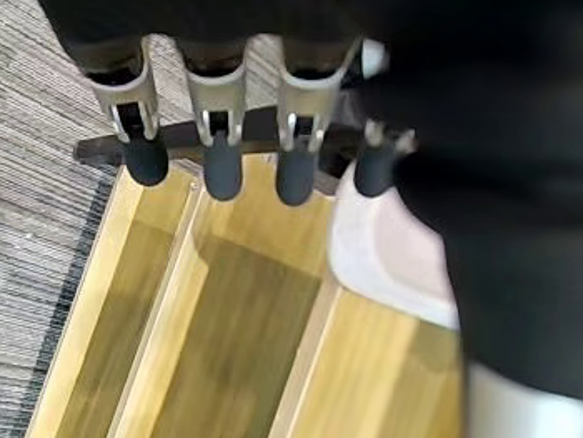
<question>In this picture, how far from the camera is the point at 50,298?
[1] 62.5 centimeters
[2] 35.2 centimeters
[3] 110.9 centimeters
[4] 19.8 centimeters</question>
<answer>1</answer>
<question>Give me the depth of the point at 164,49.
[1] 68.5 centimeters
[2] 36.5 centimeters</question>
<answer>1</answer>
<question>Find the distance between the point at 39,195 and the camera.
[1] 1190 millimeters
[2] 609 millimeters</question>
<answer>2</answer>
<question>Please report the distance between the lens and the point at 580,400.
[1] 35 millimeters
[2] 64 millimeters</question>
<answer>2</answer>
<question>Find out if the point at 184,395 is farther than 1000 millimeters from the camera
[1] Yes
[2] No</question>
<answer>2</answer>
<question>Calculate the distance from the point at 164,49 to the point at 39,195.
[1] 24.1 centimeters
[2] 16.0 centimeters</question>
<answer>1</answer>
